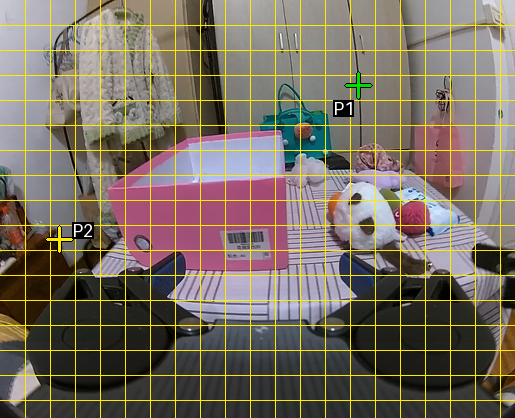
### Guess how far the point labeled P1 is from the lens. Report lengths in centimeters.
104.7 cm

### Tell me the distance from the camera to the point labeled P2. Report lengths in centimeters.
99.8 cm

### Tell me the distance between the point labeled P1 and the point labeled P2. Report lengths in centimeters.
182.8 cm

